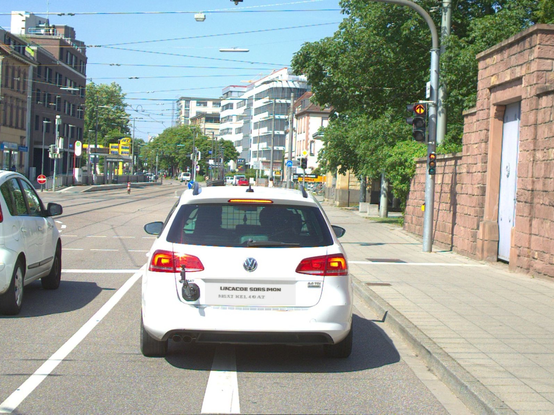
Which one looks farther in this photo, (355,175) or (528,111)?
(355,175)

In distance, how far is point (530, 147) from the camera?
20.6 m

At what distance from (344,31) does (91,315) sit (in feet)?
80.1

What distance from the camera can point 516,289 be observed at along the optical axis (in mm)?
15654

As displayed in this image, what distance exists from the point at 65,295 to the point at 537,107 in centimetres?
854

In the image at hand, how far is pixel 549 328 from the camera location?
453 inches

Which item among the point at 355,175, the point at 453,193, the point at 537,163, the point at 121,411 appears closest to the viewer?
the point at 121,411

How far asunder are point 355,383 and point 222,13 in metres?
44.8

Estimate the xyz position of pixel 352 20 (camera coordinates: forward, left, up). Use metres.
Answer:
(36.13, -2.29, 5.64)

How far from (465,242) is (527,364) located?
1618 cm

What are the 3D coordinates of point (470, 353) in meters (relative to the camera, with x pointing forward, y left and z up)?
(9.88, -1.60, -1.20)

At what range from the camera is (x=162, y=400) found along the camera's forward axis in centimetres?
810

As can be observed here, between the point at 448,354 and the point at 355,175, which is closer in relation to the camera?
the point at 448,354

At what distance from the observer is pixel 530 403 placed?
7.63 metres

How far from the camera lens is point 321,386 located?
8.74m

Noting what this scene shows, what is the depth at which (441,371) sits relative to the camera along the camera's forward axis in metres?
9.44

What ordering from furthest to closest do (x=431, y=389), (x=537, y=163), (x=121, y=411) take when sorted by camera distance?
(x=537, y=163) > (x=431, y=389) > (x=121, y=411)

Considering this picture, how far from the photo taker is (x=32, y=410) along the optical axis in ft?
25.3

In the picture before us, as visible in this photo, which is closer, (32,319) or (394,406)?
(394,406)

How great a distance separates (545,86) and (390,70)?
18.3 metres

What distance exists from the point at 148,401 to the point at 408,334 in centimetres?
402

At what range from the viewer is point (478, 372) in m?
8.90

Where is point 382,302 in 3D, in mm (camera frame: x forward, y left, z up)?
(13797, -1226, -1092)
